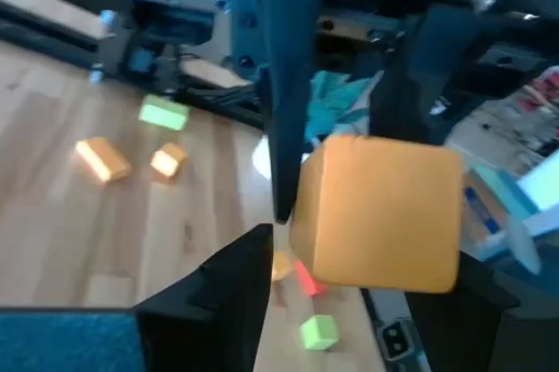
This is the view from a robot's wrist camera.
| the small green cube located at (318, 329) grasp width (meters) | 0.045 |
